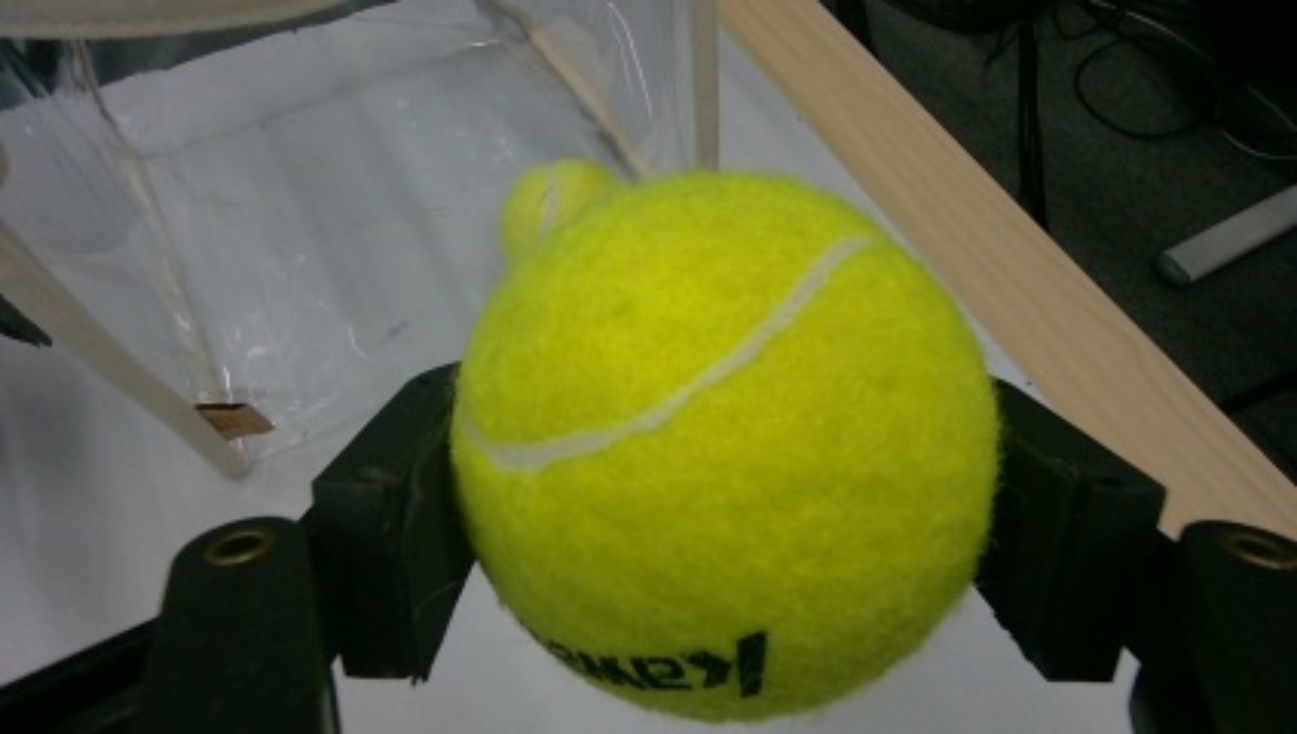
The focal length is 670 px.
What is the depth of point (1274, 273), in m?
1.163
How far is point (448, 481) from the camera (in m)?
0.079
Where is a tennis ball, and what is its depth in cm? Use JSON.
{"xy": [720, 444], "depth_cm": 6.0}
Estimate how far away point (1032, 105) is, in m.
1.306
